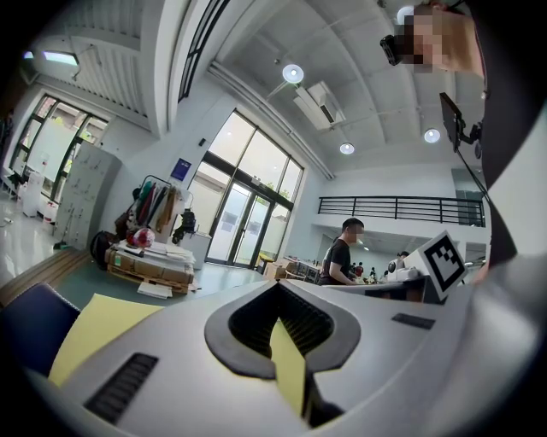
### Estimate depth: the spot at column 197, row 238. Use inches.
Roughly 98.2 inches.

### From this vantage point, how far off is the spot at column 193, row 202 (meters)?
Roughly 2.867 meters.

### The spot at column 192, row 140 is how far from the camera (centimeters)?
Roughly 243.6 centimeters.

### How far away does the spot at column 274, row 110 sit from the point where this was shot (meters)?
Roughly 3.253 meters.

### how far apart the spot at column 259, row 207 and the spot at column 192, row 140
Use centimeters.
Roughly 262.8 centimeters.

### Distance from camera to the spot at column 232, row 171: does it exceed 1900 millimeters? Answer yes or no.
Yes.

